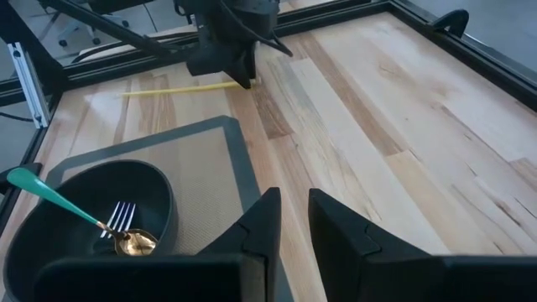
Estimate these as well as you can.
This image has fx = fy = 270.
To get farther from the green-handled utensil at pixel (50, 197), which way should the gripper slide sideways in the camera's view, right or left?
Right.
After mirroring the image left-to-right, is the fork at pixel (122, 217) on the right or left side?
Right.
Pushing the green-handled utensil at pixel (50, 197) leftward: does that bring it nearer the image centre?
No.
